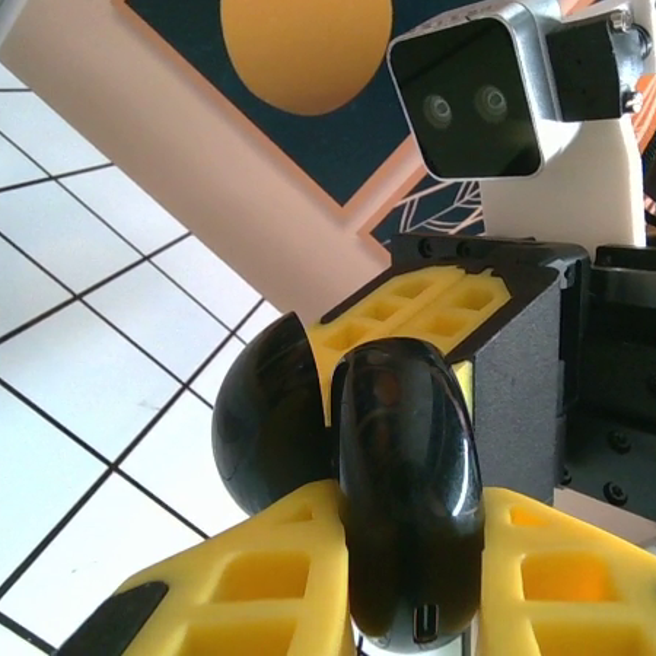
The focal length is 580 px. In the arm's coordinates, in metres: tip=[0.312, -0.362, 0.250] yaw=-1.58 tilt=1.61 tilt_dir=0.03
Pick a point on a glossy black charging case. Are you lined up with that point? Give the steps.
Glossy black charging case: at (408, 467)
Going straight down, the gripper lands: below the picture
Error right in the picture: about -0.013 m
Error up in the picture: about -0.010 m, ignoring height (the point only appears above the landing spot because of the viewpoint)
Picture right, in the arm's axes = (cos(yaw), sin(yaw)) = (cos(-1.58), sin(-1.58)) = (-0.009, -1.000)
Picture up, in the arm's axes = (-sin(yaw), cos(yaw)) = (1.000, -0.009)
Move = error right * picture right + error up * picture up = -0.013 * (-0.009, -1.000) + (-0.010) * (1.000, -0.009) = (-0.010, 0.013) m
Goal = tip + move = (0.312, -0.362) + (-0.010, 0.013) = (0.302, -0.349) m
Length of the move = sqrt((-0.010)^2 + 0.013^2) = 0.016 m
Lined up (within 0.02 m)? 0.016 < 0.02, so yes
